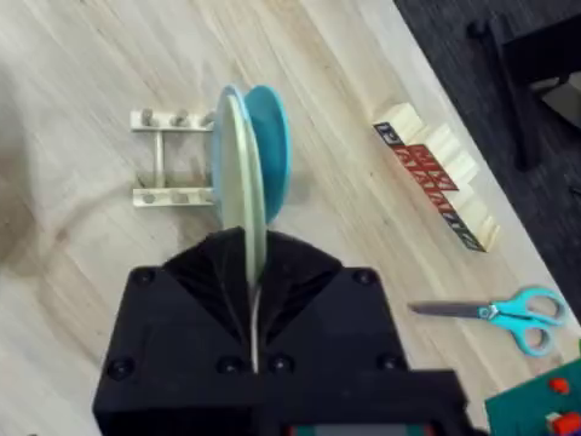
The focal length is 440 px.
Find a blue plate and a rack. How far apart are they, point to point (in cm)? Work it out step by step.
Blue plate: at (269, 138), depth: about 33.9 cm
Rack: at (174, 158), depth: about 41.2 cm
Difference across the image: about 8.5 cm
Depth difference = 41.2 - 33.9 = 7.3 cm
Straight-line distance = sqrt(difference across the image^2 + depth difference^2) = sqrt(8.5^2 + 7.3^2) = 11.2 cm
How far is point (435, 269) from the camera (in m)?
0.489
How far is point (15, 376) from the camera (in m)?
0.390
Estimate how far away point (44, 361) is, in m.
0.396
